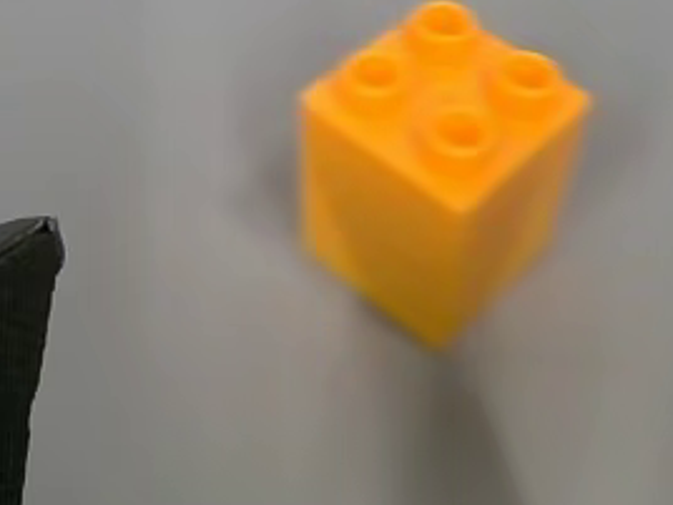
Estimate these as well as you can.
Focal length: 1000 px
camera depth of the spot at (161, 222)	17.6 centimeters
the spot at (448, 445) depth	15.6 centimeters
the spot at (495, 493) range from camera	15.1 centimeters
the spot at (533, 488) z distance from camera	15.1 centimeters
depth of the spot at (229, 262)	17.2 centimeters
